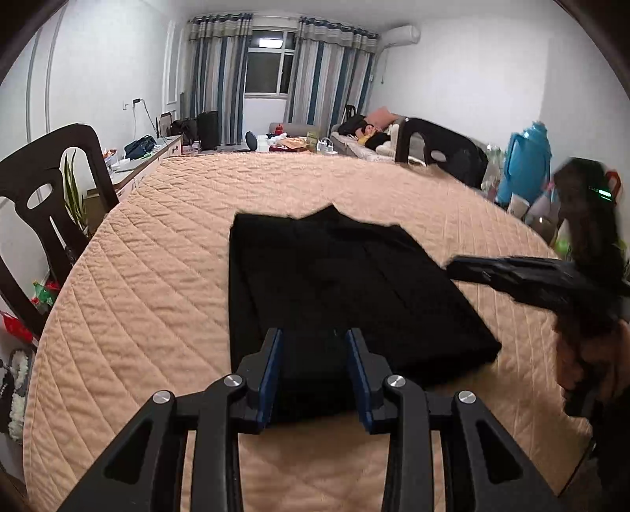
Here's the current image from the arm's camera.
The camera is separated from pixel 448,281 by 21 cm.
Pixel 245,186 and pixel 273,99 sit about 405 cm from each other.
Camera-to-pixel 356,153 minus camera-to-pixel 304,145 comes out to 83 cm.
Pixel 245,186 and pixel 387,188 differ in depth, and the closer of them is pixel 245,186.
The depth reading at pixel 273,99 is 331 cm.
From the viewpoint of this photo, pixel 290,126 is 335 cm away.
